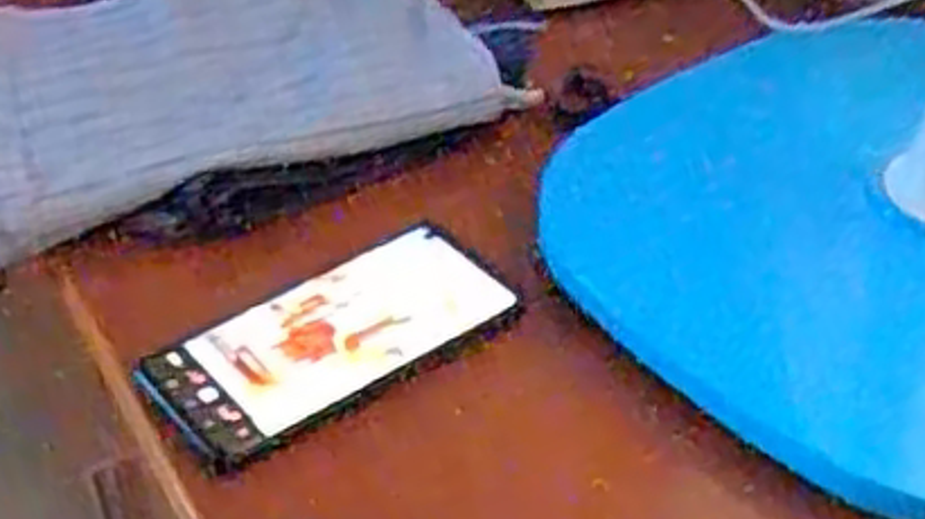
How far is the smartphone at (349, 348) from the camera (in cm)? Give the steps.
Edges: (169, 423), (485, 266)
Physical size across the view ≈ 15.2 cm
Apparent size = √((485 − 169)² + (423 − 266)²) = 353 px
Focal length ≈ 1260 px
Distance from the camera = focal length × physical size / apparent size = 1260 × 15.2 / 353 = 54.3 cm
